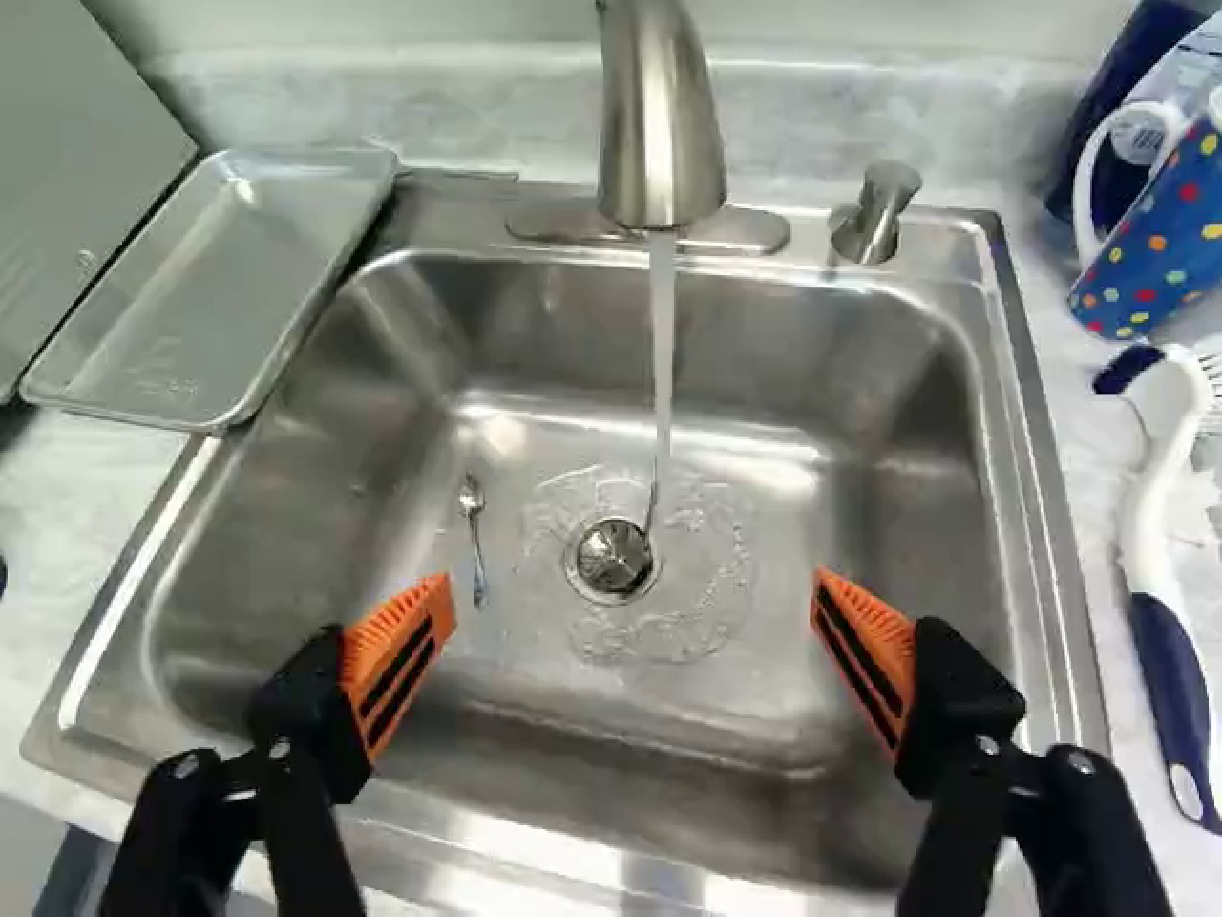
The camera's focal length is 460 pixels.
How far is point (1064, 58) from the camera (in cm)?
33.0
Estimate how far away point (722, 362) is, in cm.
46.3
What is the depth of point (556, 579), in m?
0.518
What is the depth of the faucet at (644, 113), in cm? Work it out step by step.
Physical size ≈ 4.3 cm
Edge pixels: (603, 114), (714, 113)
Size in pixels = √((714 − 603)² + (114 − 113)²) = 111 px
Distance = focal length × physical size / size in pixels = 460 × 4.3 / 111 = 17.8 cm
